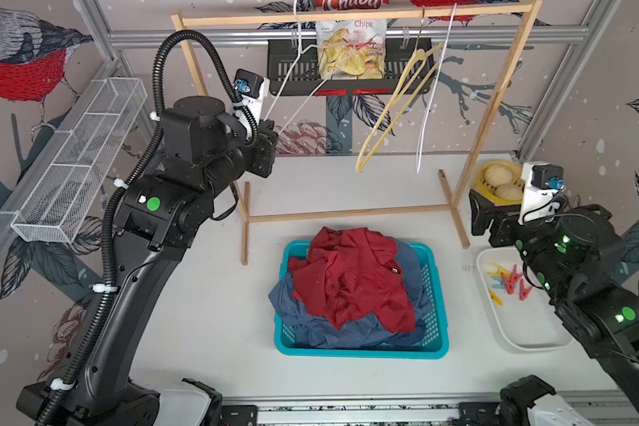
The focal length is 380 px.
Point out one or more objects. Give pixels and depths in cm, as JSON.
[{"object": "slate blue t-shirt", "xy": [308, 326], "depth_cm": 80.0}, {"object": "yellow plastic hanger", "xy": [366, 161], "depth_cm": 71.0}, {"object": "dark red t-shirt", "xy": [345, 273], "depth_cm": 69.8}, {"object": "teal plastic basket", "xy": [436, 339], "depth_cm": 78.2}, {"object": "white wire shelf basket", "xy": [52, 213], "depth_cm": 70.8}]
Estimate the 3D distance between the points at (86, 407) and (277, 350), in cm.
42.3
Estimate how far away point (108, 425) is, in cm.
37.9
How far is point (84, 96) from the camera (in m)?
0.867
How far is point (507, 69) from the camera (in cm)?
72.6
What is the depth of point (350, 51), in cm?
86.9
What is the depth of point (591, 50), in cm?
96.4
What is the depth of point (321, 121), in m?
1.201
